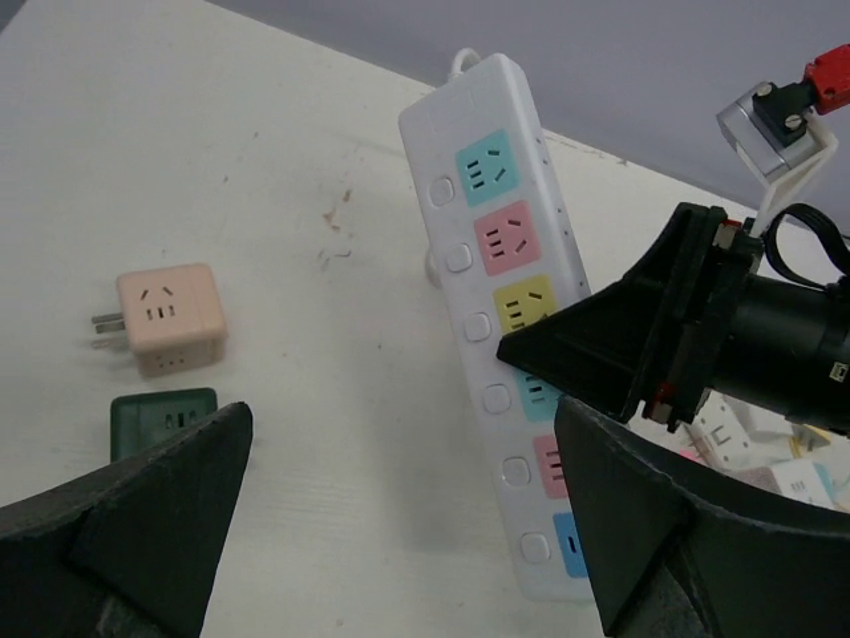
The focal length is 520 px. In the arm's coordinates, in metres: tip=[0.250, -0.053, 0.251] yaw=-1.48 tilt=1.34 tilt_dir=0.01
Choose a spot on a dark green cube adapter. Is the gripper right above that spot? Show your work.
Dark green cube adapter: pixel (146, 419)
Where the gripper would land: (297, 516)
Offset right in the image ≈ -0.097 m
Offset up in the image ≈ 0.041 m
Image right, in the arm's axes = (cos(yaw), sin(yaw)) = (cos(-1.48), sin(-1.48)) = (0.091, -0.996)
Image up, in the arm's axes = (-sin(yaw), cos(yaw)) = (0.996, 0.091)
Move = offset right · image right + offset up · image up = -0.097 · (0.091, -0.996) + 0.041 · (0.996, 0.091) = (0.032, 0.100) m
Target = tip + move = (0.250, -0.053) + (0.032, 0.100) = (0.282, 0.047) m
Length of the move = √(0.032² + 0.100²) = 0.105 m
Lined up (within 0.02 m)? 0.105 ≥ 0.02, so no
